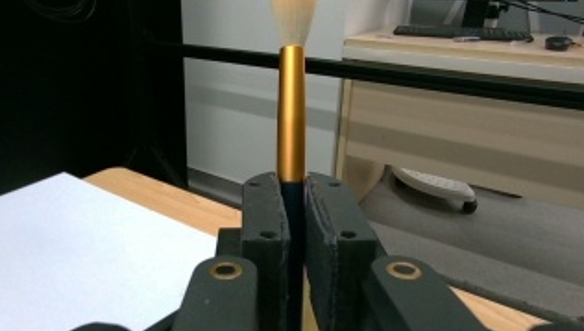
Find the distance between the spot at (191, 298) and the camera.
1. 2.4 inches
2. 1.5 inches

1.

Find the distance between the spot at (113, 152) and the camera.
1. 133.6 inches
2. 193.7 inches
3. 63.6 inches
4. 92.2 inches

3.

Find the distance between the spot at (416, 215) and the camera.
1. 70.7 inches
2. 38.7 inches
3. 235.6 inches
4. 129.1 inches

1.

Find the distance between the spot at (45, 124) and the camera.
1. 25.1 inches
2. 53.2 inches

2.

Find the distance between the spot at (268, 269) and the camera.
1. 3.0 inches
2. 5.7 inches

1.

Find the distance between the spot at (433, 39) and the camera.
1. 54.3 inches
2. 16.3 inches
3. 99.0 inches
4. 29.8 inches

1.

